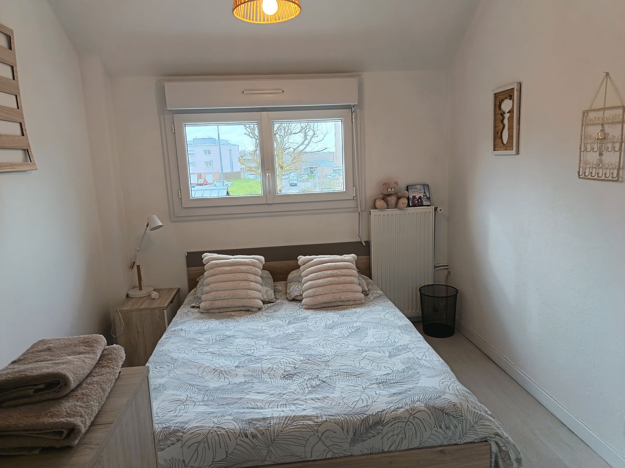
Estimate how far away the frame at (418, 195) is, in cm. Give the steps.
Edges: (407, 198), (430, 198)
Real size ≈ 18.6 cm
Apparent size = 430 - 407 = 23 px
Focal length ≈ 430 px
Distance from the camera = focal length · real size / apparent size = 430 · 18.6 / 23 = 347.7 cm
